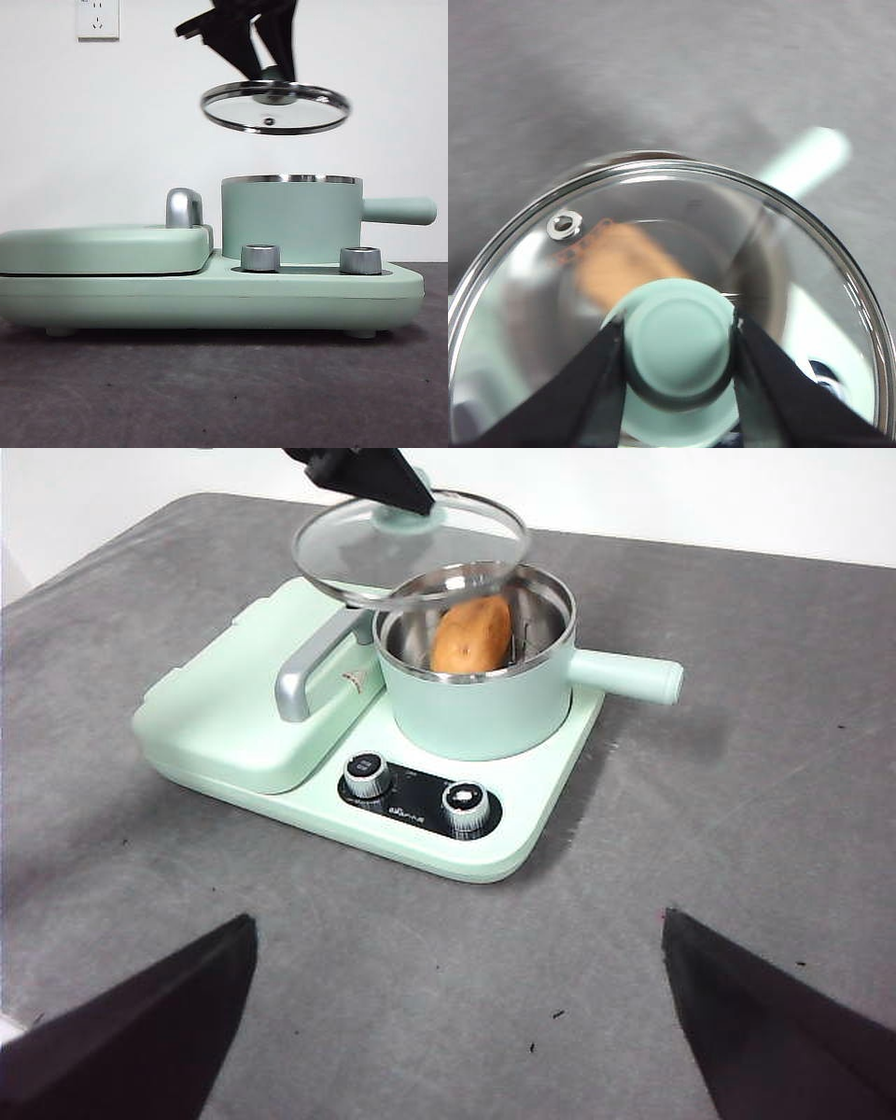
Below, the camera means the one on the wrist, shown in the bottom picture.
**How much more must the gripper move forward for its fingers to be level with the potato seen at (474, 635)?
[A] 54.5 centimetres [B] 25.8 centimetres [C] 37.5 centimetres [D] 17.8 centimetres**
C

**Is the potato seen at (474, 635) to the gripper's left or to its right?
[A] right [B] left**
A

